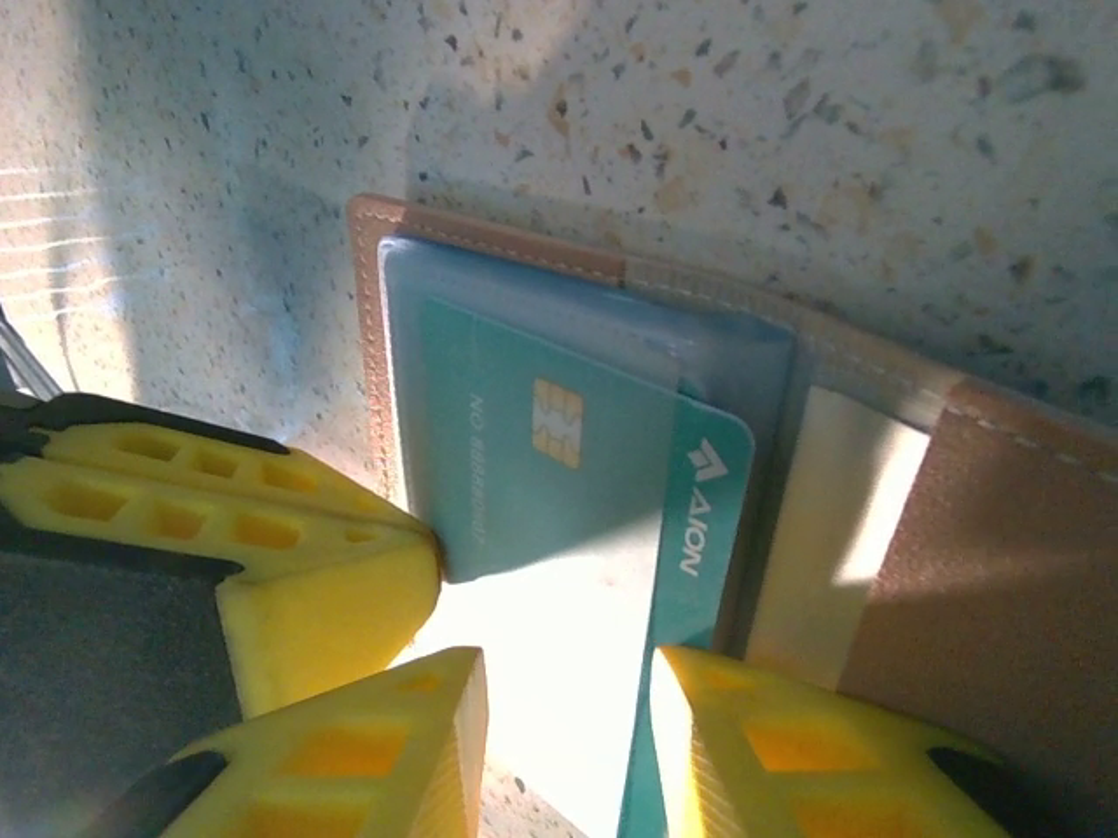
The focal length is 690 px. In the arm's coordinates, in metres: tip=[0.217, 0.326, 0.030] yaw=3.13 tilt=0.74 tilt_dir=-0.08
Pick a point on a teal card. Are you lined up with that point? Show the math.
Teal card: pixel (584, 487)
Spot straight below the gripper: (605, 652)
Offset right in the image ≈ -0.004 m
Offset up in the image ≈ 0.025 m
Image right, in the arm's axes = (cos(yaw), sin(yaw)) = (cos(3.13), sin(3.13)) = (-1.000, 0.012)
Image up, in the arm's axes = (-sin(yaw), cos(yaw)) = (-0.012, -1.000)
Move = offset right · image right + offset up · image up = -0.004 · (-1.000, 0.012) + 0.025 · (-0.012, -1.000) = (0.004, -0.025) m
Target = tip + move = (0.217, 0.326) + (0.004, -0.025) = (0.221, 0.301) m
Distance to move = √(0.004² + (-0.025)²) = 0.025 m
Lined up (within 0.02 m)? 0.025 ≥ 0.02, so no
